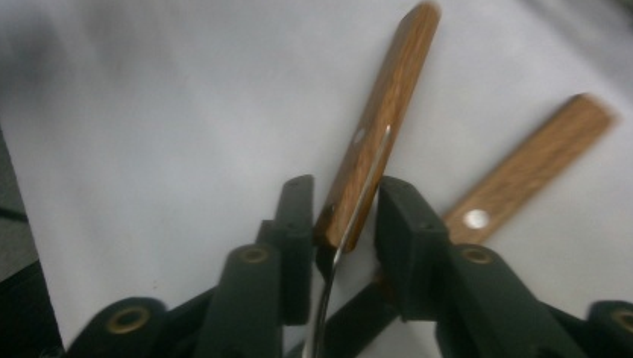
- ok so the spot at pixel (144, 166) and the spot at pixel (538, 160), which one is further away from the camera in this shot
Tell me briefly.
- The spot at pixel (144, 166), by depth.
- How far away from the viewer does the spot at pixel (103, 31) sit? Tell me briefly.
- Looks like 0.148 metres.
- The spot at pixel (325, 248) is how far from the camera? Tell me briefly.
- I'd estimate 0.083 metres.
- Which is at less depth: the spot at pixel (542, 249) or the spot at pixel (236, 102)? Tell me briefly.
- the spot at pixel (542, 249)
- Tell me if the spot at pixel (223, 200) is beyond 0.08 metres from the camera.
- Yes
